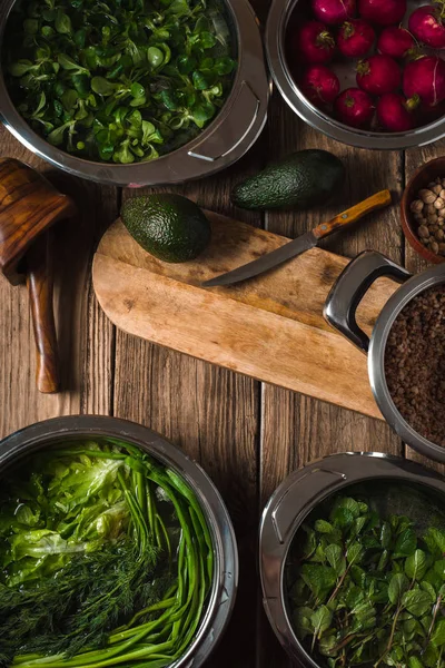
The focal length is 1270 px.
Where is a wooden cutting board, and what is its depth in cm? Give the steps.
Pixel: (241, 312)
Edges: (95, 261), (364, 356)
Size in pixels = √((364 - 95)² + (356 - 261)²) = 285 px
True size ≈ 26.3 cm
Distance from the camera = focal length · true size / size in pixels = 1270 · 26.3 / 285 = 117.2 cm
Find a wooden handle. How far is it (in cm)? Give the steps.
Pixel: (43, 314)
Edges: (38, 239), (48, 393)
Size in pixels = √((48 - 38)² + (393 - 239)²) = 154 px
True size ≈ 14.1 cm
Distance from the camera = focal length · true size / size in pixels = 1270 · 14.1 / 154 = 116.3 cm
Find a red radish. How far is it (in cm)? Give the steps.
Pixel: (378, 75)
Edges: (357, 74), (399, 76)
Size in pixels = √((399 - 357)² + (76 - 74)²) = 42 px
True size ≈ 3.9 cm
Distance from the camera = focal length · true size / size in pixels = 1270 · 3.9 / 42 = 117.9 cm
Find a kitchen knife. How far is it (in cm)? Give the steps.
Pixel: (302, 242)
Edges: (204, 286), (388, 195)
Size in pixels = √((388 - 204)² + (286 - 195)²) = 205 px
True size ≈ 18.9 cm
Distance from the camera = focal length · true size / size in pixels = 1270 · 18.9 / 205 = 117.1 cm
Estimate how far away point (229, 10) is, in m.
1.172
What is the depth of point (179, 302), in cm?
117.1
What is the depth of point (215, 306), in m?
1.173
